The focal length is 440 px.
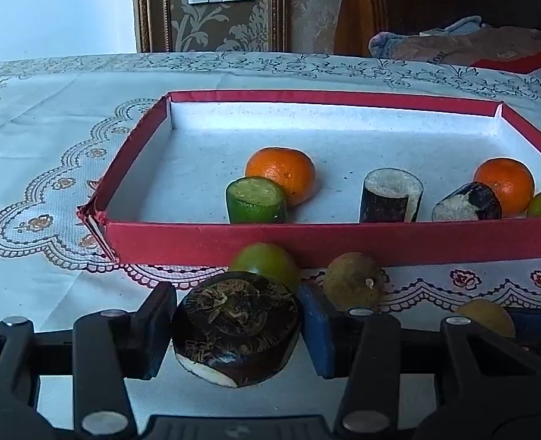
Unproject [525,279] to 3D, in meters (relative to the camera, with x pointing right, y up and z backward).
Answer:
(0.146, -0.036, -0.224)

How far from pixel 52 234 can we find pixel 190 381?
140 mm

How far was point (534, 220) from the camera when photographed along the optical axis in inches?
8.47

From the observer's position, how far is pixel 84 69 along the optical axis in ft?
1.932

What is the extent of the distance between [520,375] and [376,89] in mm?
478

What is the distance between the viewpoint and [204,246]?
0.709 ft

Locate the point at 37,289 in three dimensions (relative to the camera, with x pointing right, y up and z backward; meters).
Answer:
(-0.120, -0.038, -0.207)

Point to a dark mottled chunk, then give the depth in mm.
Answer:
(236, 328), 133 mm

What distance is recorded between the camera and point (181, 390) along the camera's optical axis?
0.166 metres

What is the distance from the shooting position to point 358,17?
1.172 m

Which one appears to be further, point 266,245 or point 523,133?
point 523,133

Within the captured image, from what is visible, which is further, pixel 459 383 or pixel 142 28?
pixel 142 28

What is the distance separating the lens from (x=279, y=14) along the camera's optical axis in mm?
1061

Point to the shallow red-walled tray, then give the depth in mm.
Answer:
(361,245), 219 mm

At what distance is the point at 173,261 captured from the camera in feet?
0.736

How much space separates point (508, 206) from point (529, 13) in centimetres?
238.3

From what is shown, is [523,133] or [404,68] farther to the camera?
[404,68]

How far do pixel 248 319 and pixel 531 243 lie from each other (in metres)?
0.184

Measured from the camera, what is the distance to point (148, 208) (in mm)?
276
